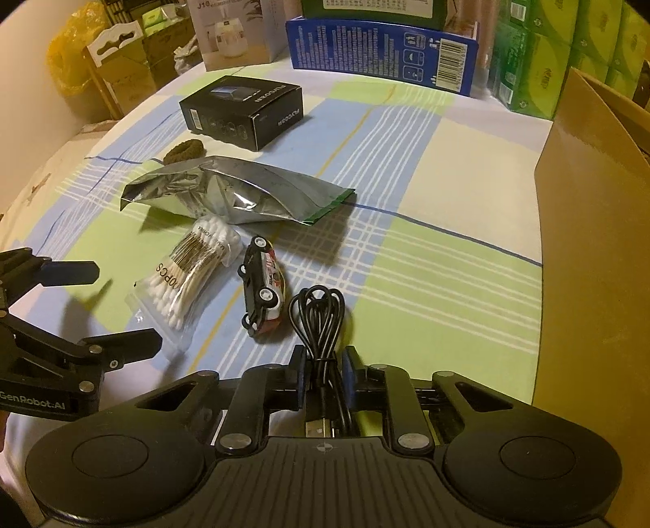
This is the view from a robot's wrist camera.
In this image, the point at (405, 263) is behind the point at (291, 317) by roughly 0.032 m.
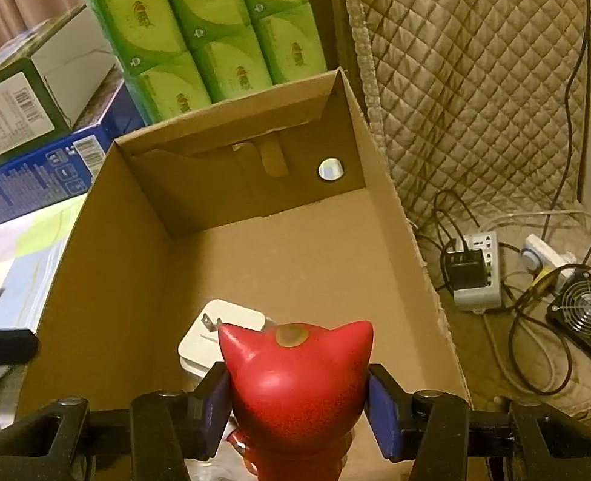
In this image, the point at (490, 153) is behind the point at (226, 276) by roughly 0.311 m.
